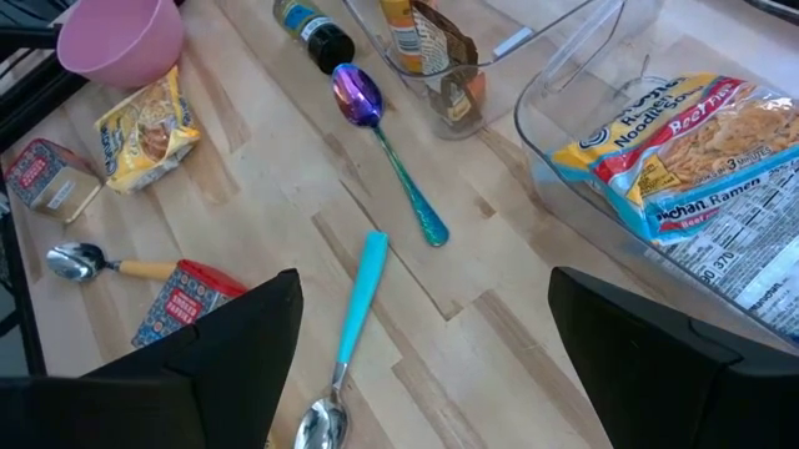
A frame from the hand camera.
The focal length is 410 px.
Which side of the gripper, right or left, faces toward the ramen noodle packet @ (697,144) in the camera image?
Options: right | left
right
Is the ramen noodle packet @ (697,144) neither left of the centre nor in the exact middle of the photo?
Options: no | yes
yes
